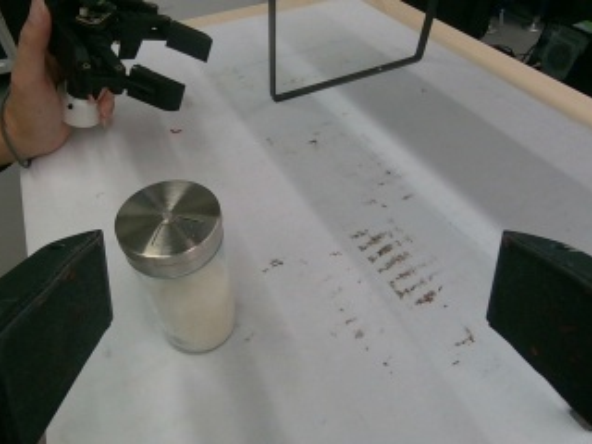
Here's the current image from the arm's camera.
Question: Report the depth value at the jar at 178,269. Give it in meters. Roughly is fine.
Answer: 0.17 m

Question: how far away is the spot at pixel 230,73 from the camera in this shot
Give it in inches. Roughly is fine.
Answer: 19 in

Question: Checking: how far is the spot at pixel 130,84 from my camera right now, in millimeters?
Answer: 286 mm

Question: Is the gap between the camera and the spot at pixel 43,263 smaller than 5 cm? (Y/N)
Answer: N

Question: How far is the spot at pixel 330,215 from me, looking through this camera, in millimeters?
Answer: 325 mm

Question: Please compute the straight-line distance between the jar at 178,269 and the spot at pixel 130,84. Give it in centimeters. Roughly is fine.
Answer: 18 cm

